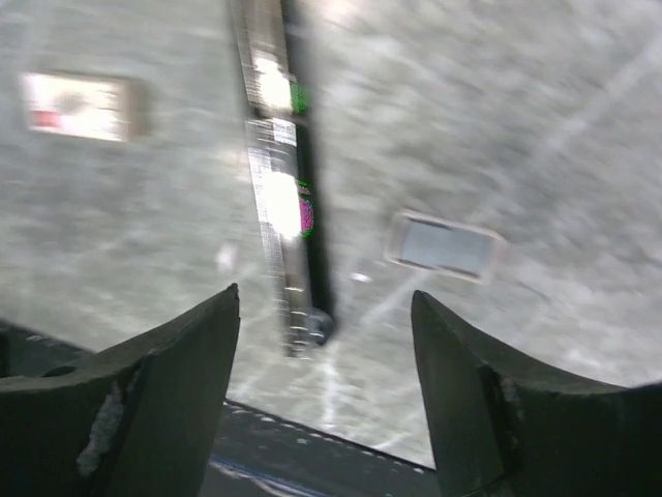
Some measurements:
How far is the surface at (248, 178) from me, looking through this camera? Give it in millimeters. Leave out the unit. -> 240
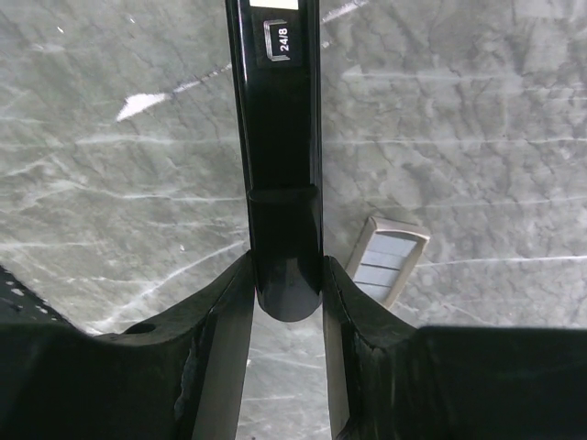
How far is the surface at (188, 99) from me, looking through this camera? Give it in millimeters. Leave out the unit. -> 147
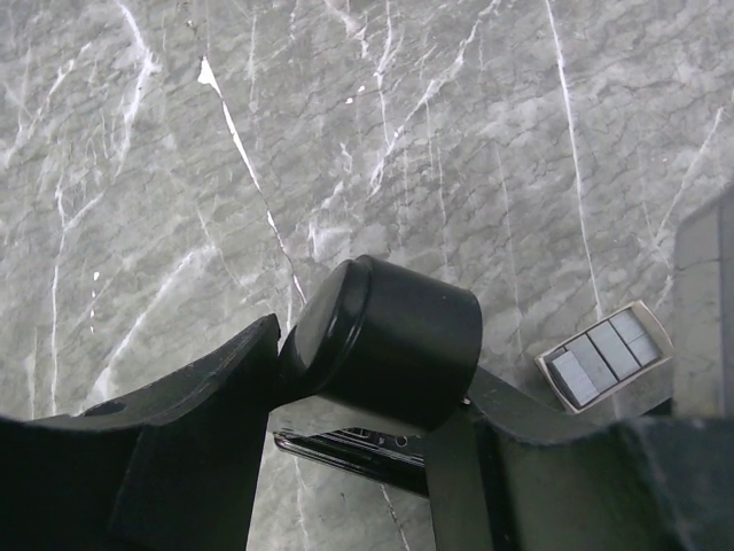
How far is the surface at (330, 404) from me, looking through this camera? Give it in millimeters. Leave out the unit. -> 99
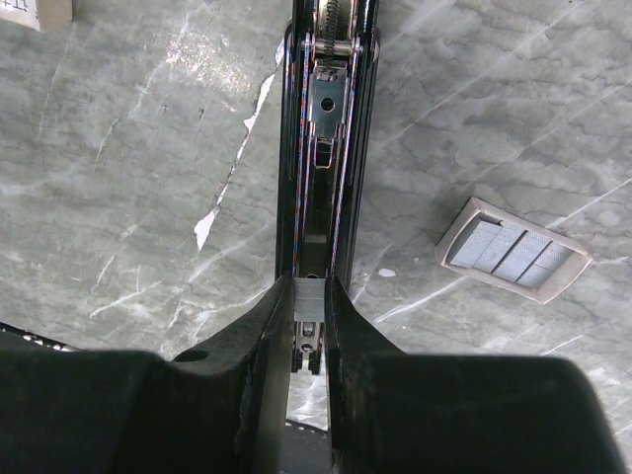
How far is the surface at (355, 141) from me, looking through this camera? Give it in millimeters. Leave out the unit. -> 134
